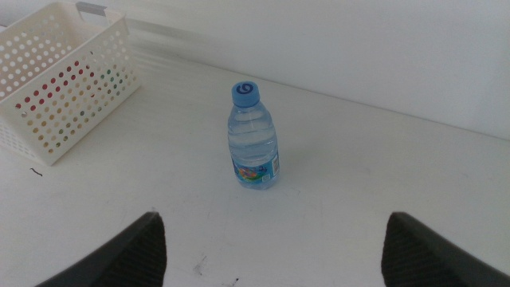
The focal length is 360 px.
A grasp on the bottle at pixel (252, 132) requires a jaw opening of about 5.8 centimetres.
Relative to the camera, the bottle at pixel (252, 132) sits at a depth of 42.8 centimetres.
